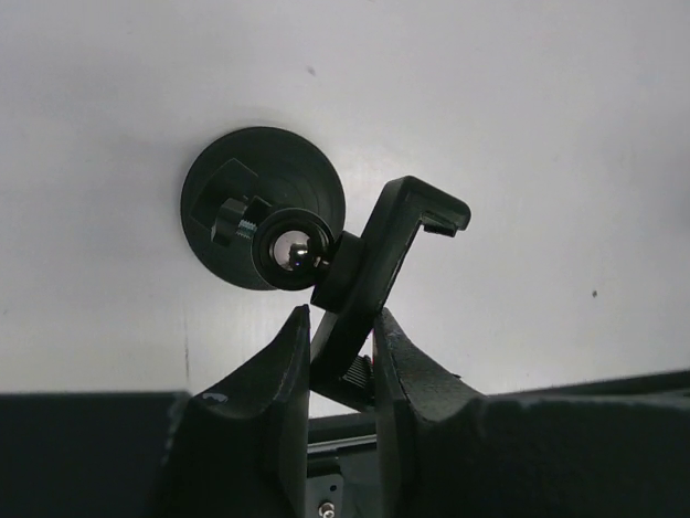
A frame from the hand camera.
Q1. I need to know which is nearer the camera, point column 305, row 372 or point column 226, row 180. Reply in plain English.
A1. In this photo, of point column 305, row 372 and point column 226, row 180, the one closer to the camera is point column 305, row 372.

Q2. I need to know which is nearer the camera, point column 247, row 463 or point column 81, row 377. Reply in plain English.
A2. In this photo, of point column 247, row 463 and point column 81, row 377, the one closer to the camera is point column 247, row 463.

Q3. I need to know which is nearer the camera, point column 411, row 421 or point column 530, row 17. Reply in plain English.
A3. In this photo, of point column 411, row 421 and point column 530, row 17, the one closer to the camera is point column 411, row 421.

Q4. Camera-to-point column 95, row 273 range? No need to be exact. Reply in plain English.
A4. The depth at point column 95, row 273 is 11 in.

Q5. Estimate, in the real 3D scene, the distance from point column 81, row 377 to point column 247, row 463. No need to be exact. Reply in plain English.
A5. The 3D distance between point column 81, row 377 and point column 247, row 463 comes to 12 in.

